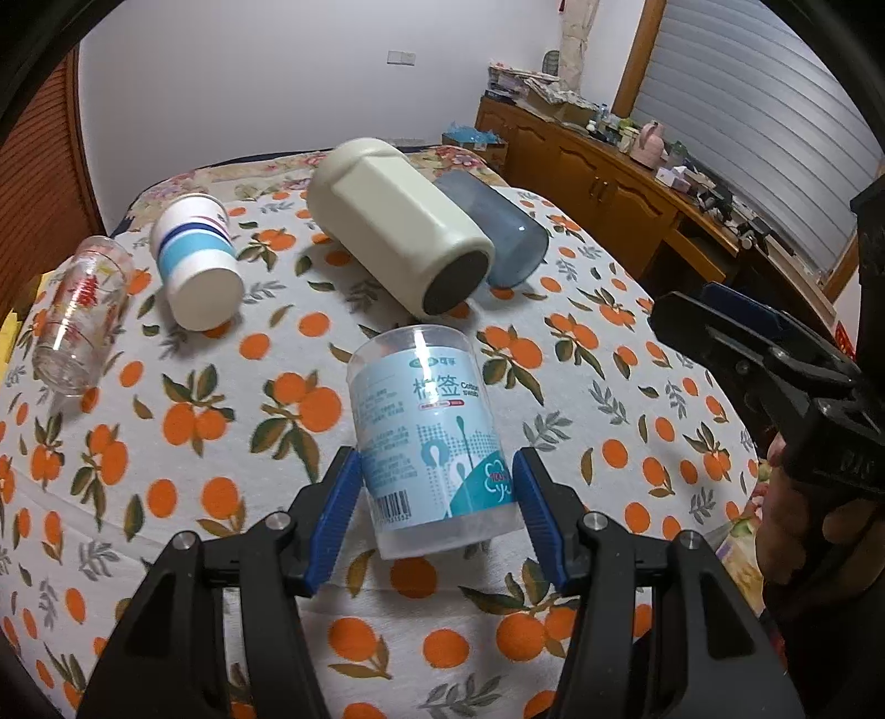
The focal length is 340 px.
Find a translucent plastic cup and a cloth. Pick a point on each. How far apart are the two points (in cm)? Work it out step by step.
Translucent plastic cup: pixel (435, 468), depth ≈ 10.2 cm
Cloth: pixel (170, 448), depth ≈ 13.7 cm
Offset in the image plane ≈ 14.5 cm
Depth offset = 13.7 − 10.2 = 3.5 cm
Total distance = √(offset in the image plane² + depth offset²) = √(14.5² + 3.5²) = 14.9 cm
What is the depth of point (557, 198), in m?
1.50
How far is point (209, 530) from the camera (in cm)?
12.0
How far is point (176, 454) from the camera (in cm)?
13.7
